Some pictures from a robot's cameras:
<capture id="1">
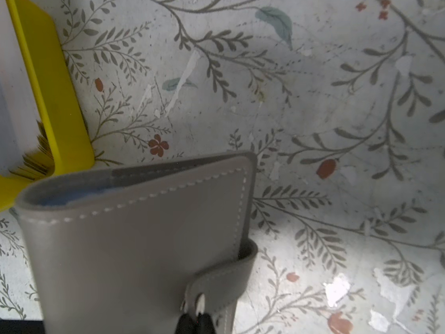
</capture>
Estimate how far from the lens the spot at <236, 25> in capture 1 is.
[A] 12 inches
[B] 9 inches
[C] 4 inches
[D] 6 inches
D
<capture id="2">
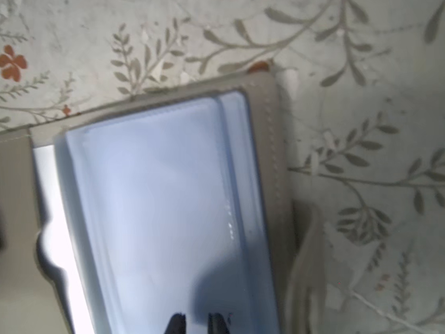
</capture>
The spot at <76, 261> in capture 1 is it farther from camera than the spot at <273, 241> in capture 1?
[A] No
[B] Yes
A
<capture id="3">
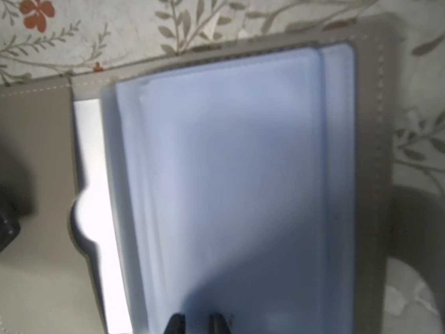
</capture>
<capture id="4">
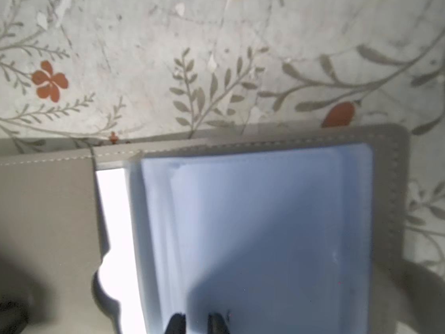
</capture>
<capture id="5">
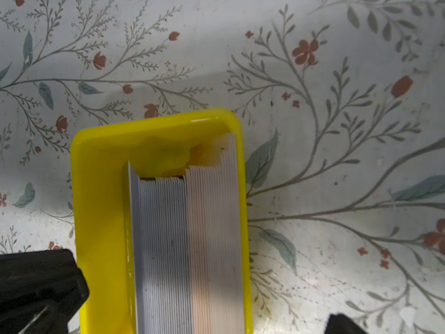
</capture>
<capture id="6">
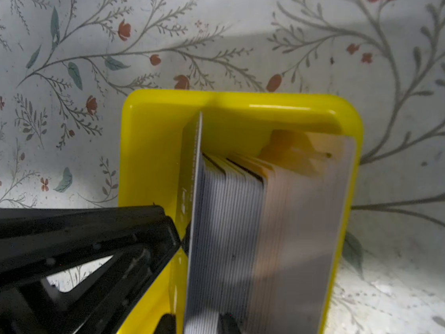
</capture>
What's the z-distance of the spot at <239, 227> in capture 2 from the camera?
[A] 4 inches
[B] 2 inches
A
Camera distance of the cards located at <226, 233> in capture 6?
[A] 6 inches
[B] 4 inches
B
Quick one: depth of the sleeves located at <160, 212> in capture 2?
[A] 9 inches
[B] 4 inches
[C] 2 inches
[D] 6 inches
B
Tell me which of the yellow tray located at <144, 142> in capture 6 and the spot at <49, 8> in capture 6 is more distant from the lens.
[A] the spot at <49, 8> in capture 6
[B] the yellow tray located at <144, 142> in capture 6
A
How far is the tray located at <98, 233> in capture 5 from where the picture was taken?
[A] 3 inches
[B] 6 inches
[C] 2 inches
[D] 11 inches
B
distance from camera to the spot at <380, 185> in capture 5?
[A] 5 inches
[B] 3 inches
A
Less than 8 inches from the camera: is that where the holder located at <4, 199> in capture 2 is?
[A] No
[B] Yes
B
